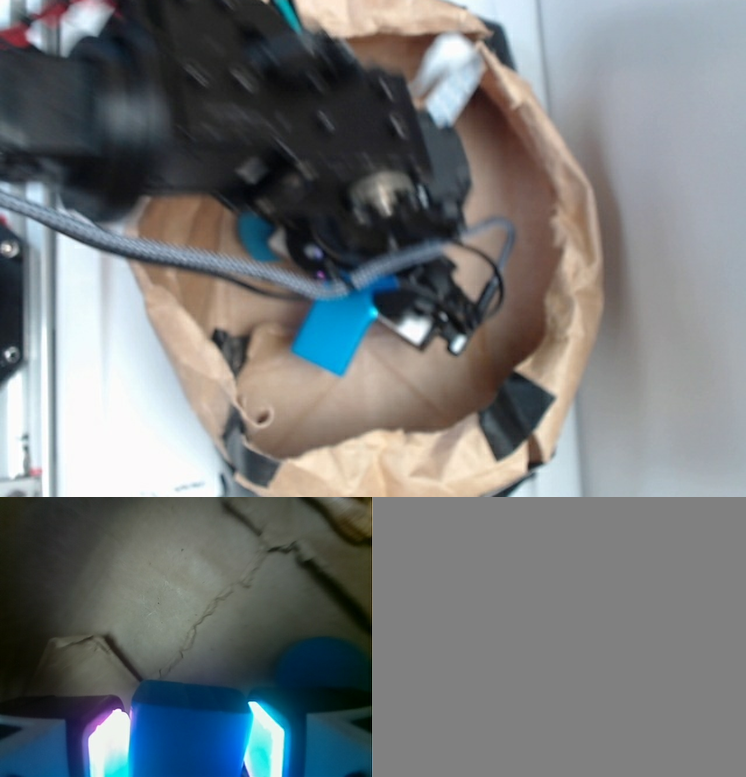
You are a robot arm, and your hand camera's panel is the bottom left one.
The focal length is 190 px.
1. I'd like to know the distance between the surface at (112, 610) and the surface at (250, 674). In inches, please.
3.3 in
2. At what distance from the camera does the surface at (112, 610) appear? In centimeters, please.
10.9 cm
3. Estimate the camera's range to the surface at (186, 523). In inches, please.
3.9 in
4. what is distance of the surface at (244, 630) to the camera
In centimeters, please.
10.2 cm
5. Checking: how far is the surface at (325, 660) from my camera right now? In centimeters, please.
9.6 cm
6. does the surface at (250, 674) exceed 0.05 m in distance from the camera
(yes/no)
yes
